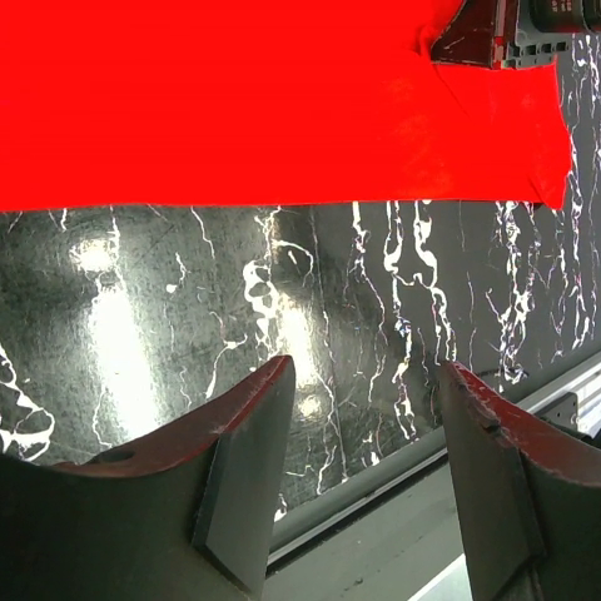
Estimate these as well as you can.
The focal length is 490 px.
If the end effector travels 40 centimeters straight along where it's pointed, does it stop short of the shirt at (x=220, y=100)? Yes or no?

No.

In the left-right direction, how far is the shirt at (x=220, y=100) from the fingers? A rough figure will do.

Approximately 0.10 meters left.

